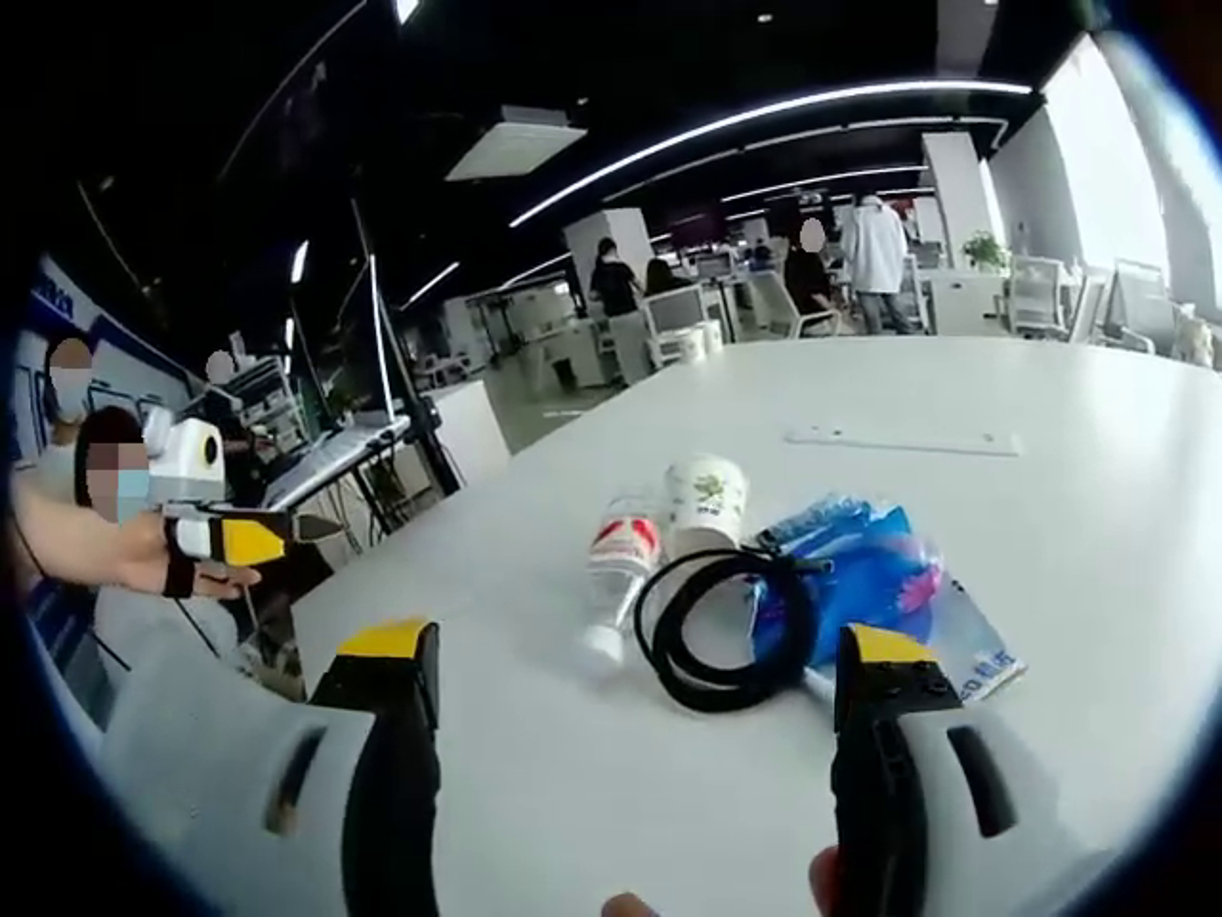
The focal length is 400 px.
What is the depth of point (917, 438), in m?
0.38
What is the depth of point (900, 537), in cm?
21.0
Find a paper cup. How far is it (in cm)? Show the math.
Location: (707, 486)
Edge pixels: (669, 507), (743, 507)
Size in the image = 743 - 669 = 74 px
Physical size ≈ 5.9 cm
Depth = focal length × physical size / size in the image = 400 × 5.9 / 74 = 31.9 cm
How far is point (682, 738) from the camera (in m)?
0.18
